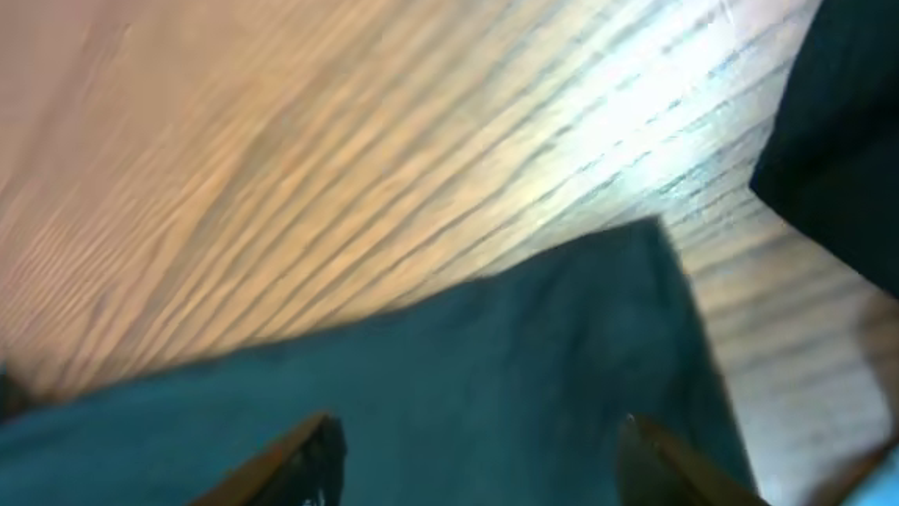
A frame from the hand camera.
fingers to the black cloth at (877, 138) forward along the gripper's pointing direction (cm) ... 4
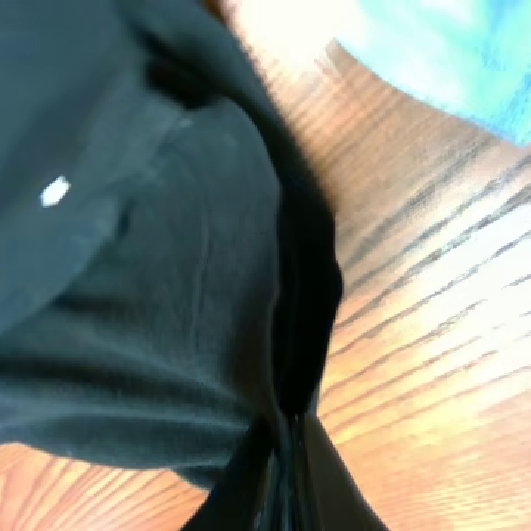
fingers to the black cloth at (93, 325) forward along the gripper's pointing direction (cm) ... 9
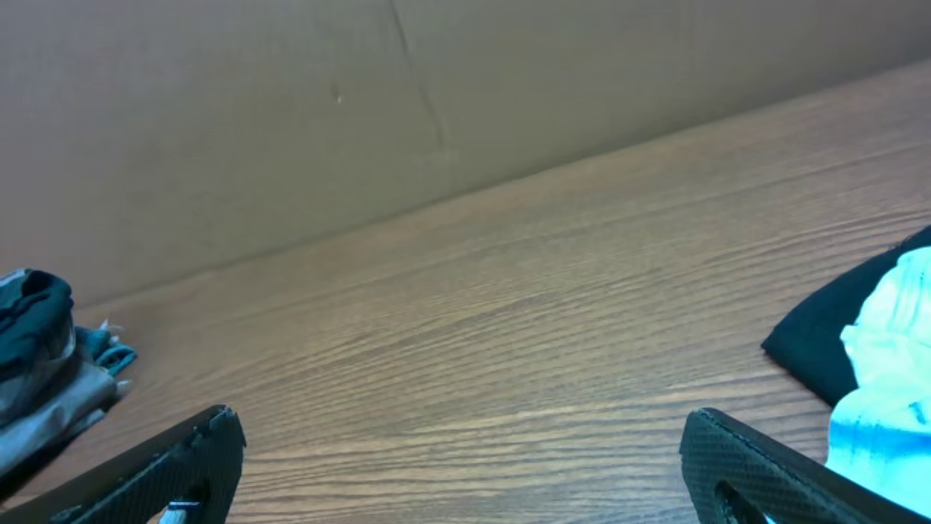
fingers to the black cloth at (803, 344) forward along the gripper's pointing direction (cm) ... 15
